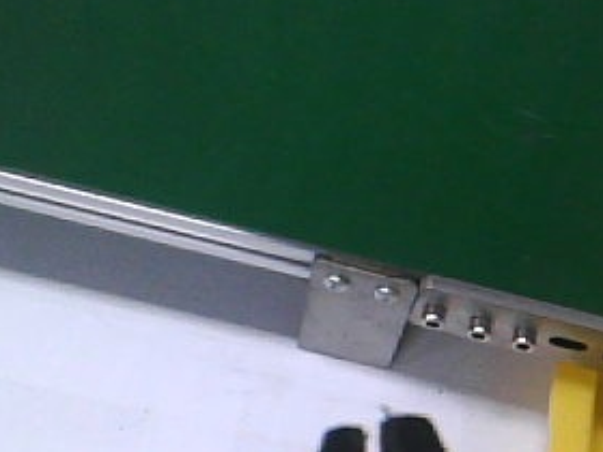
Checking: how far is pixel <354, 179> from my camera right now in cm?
Roughly 33.3cm
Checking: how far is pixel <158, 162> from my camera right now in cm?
Roughly 33.1cm
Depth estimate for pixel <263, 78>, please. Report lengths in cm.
Roughly 35.0cm
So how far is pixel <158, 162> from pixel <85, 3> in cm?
Roughly 6.7cm
